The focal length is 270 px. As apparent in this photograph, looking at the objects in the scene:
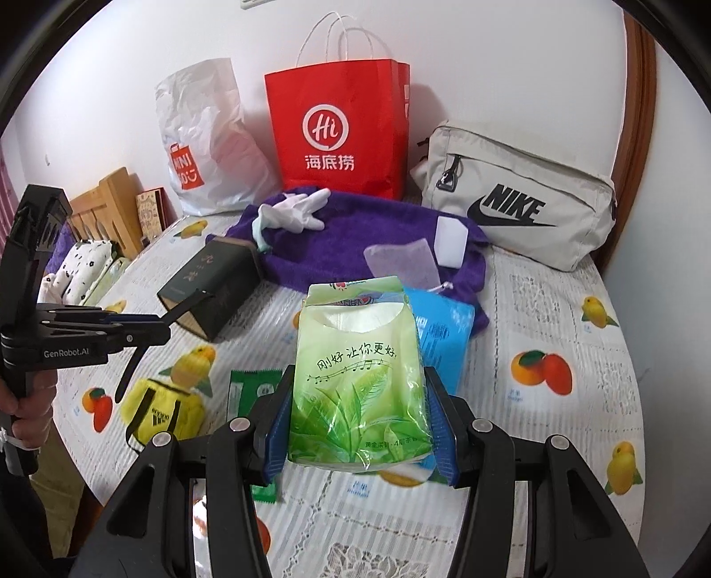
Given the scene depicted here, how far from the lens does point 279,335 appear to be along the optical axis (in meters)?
0.296

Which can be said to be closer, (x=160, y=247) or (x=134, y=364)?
(x=134, y=364)

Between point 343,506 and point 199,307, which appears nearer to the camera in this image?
point 343,506

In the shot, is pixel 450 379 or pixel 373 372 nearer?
pixel 373 372

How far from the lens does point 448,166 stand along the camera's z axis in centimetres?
39.0

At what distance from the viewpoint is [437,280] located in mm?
317

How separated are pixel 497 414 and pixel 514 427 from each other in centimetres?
2.3

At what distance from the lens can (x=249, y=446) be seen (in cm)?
6.9

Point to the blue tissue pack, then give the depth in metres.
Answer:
(440,338), 0.214 metres

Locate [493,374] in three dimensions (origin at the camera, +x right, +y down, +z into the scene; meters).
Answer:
(0.135, 0.073, 0.250)

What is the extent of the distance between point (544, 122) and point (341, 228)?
0.467 metres

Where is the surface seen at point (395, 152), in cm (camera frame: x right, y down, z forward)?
(5.6, -24.9, 40.4)

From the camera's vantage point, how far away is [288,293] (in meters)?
0.340

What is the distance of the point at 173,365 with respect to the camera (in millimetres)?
265

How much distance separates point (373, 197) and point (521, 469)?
449mm

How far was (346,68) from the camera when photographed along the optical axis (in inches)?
11.96

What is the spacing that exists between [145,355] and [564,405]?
50.1cm

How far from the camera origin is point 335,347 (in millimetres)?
107

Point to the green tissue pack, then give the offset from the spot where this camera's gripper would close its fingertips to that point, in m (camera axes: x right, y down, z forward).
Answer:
(360, 378), offset (-0.001, -0.008, -0.030)
